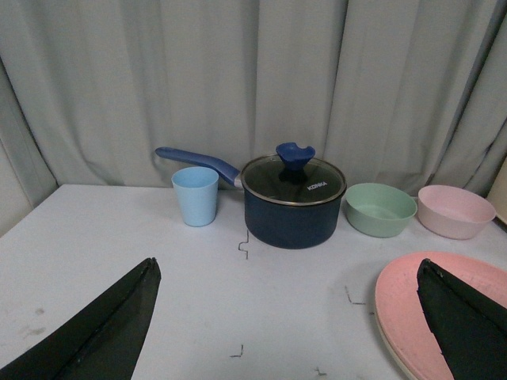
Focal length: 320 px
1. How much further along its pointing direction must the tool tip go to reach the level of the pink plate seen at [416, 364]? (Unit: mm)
Approximately 118 millimeters.
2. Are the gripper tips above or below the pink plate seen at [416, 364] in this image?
Above.
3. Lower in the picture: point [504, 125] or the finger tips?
The finger tips.
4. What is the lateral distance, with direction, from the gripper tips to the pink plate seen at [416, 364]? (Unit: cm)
16.2 centimeters right.
